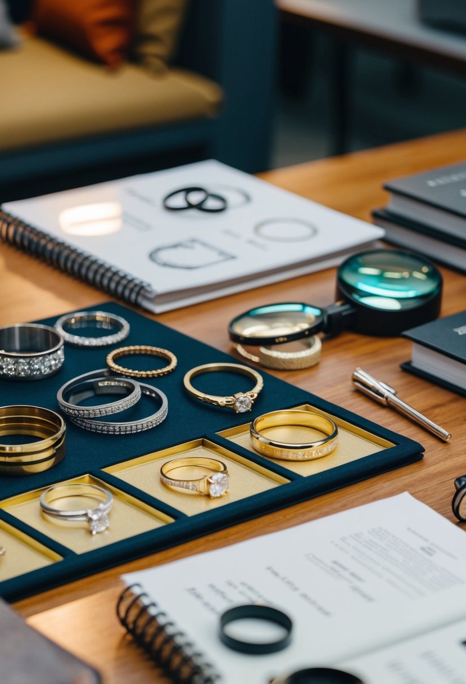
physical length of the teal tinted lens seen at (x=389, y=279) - 28 millimeters
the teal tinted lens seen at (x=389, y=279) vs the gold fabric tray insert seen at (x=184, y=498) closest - the gold fabric tray insert
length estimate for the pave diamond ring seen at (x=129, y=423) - 21 millimeters
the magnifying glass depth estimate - 398 millimeters
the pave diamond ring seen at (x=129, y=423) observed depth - 339 millimeters
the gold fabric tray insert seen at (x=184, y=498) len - 41 millimeters
